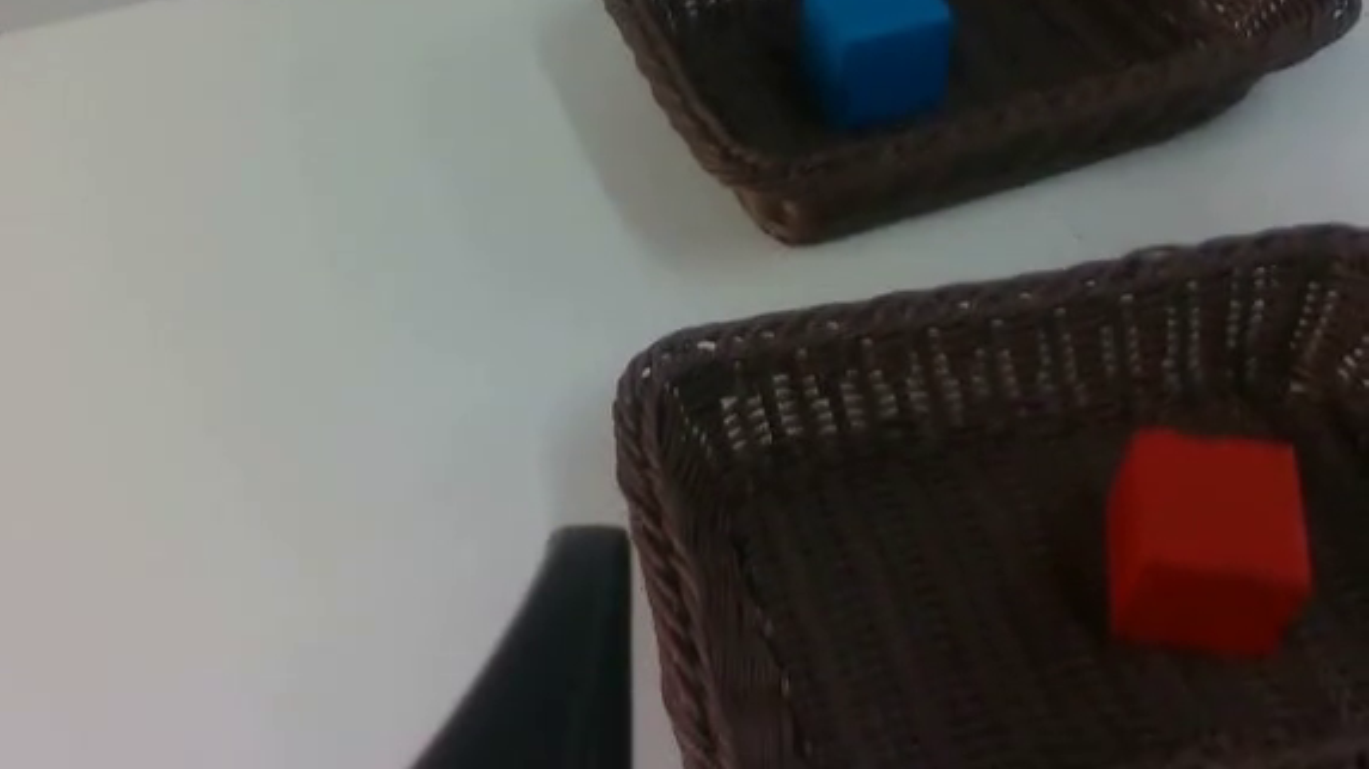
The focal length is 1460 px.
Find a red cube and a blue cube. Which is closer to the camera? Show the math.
Red cube: at (1202, 540), depth ≈ 44.3 cm
Blue cube: at (873, 37), depth ≈ 60.4 cm
Compare the depths: 44.3 < 60.4
Answer: red cube
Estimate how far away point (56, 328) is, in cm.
60.5
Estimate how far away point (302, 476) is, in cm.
54.9
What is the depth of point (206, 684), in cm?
49.3
